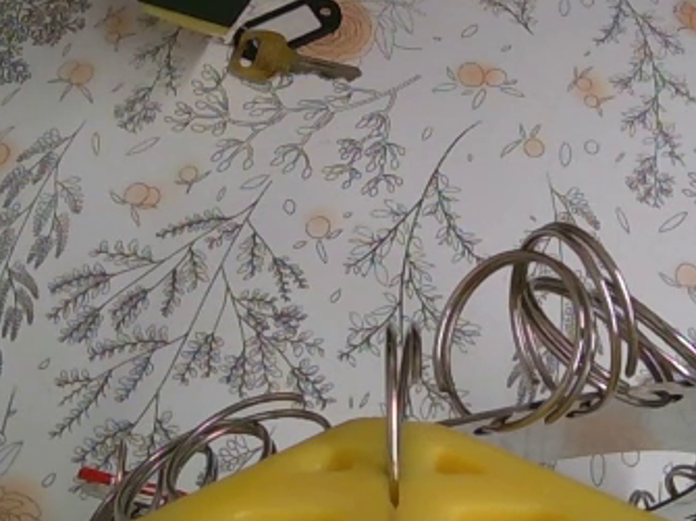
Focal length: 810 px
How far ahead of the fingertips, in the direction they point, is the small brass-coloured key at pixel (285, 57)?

Approx. 0.253 m.

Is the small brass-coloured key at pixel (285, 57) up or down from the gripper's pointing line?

Go down.

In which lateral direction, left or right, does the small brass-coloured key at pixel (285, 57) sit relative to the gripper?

Looks like left.

